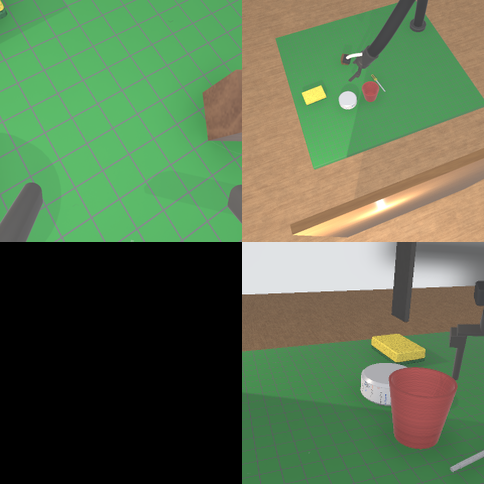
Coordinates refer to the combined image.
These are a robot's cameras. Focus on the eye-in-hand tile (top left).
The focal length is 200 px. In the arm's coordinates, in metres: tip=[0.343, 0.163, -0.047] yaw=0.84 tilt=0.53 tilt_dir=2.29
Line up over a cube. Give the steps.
Cube: at (228, 108)
Going straight down, the gripper lands at: (122, 188)
Offset right in the picture ≈ 0.065 m
Offset up in the picture ≈ 0.052 m
Picture right, in the arm's axes = (cos(yaw), sin(yaw)) = (cos(0.84), sin(0.84)) = (0.667, 0.745)
Picture up, in the arm's axes = (-sin(yaw), cos(yaw)) = (-0.745, 0.667)
Move = offset right · picture right + offset up · picture up = 0.065 · (0.667, 0.745) + 0.052 · (-0.745, 0.667) = (0.005, 0.083) m
Goal = tip + move = (0.343, 0.163) + (0.005, 0.083) = (0.348, 0.246) m
Length of the move = √(0.005² + 0.083²) = 0.083 m
Lined up before moving (within 0.02 m)? 0.083 ≥ 0.02, so no
